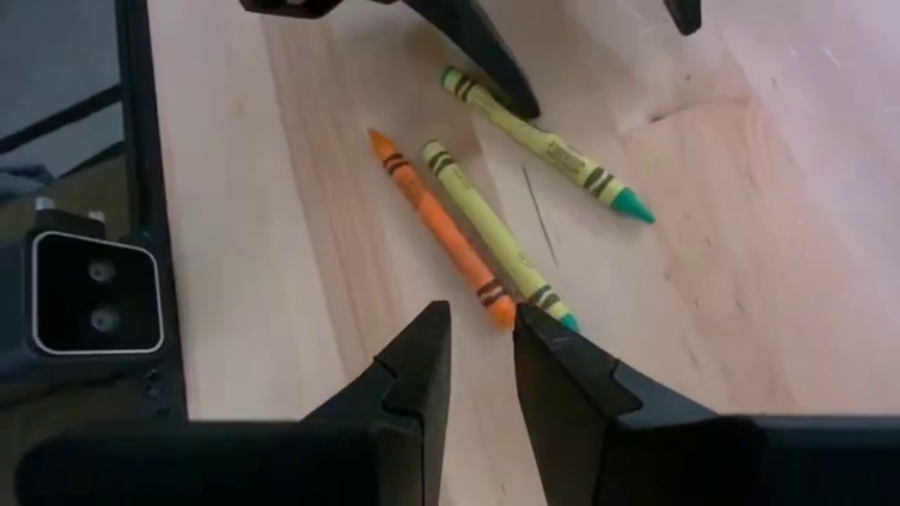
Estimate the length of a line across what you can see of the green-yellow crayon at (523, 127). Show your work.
Actual size ≈ 9.5 cm
Edge pixels: (445, 70), (653, 222)
Size in pixels = √((653 − 445)² + (222 − 70)²) = 258 px
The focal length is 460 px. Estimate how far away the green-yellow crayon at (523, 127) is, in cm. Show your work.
Distance from the camera = focal length × actual size ÷ size in pixels = 460 × 9.5 ÷ 258 = 16.9 cm
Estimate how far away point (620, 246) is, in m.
0.147
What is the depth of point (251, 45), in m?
0.214
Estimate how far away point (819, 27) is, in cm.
14.6
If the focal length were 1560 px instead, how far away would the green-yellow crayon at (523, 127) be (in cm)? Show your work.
Distance from the camera = focal length × actual size ÷ size in pixels = 1560 × 9.5 ÷ 258 = 57.4 cm
